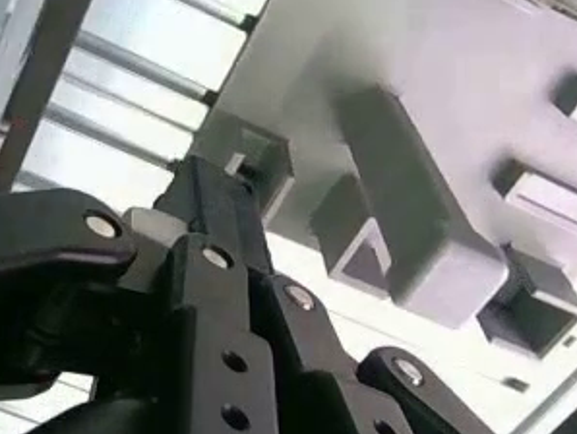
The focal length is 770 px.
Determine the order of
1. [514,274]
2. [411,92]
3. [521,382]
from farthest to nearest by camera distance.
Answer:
[521,382]
[514,274]
[411,92]

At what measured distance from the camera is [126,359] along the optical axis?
0.11 metres

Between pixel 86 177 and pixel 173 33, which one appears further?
pixel 86 177

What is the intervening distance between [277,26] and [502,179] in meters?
0.14

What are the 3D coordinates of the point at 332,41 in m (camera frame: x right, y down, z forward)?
(0.018, -0.078, 0.355)

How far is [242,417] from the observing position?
0.09 metres

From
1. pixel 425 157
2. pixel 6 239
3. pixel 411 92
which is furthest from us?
pixel 411 92

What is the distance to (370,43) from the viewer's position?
1.174 ft

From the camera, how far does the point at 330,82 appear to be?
365 millimetres

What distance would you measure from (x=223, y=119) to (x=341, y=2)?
74 mm

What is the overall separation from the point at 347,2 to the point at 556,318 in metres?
0.19

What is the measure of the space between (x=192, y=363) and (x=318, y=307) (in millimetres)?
47

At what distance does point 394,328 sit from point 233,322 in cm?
35.1

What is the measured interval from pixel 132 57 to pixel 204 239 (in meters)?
0.24

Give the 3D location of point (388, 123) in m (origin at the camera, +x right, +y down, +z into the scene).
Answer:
(0.041, -0.040, 0.343)

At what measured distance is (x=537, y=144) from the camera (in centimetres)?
39.1

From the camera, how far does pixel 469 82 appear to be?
1.219ft

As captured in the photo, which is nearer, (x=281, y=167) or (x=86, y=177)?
(x=281, y=167)

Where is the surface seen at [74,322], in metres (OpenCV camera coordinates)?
(-0.031, 0.015, 0.108)

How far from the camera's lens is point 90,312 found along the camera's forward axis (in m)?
0.11

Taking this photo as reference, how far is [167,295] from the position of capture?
0.11 meters

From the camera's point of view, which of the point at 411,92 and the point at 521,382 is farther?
the point at 521,382

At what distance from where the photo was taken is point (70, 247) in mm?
105
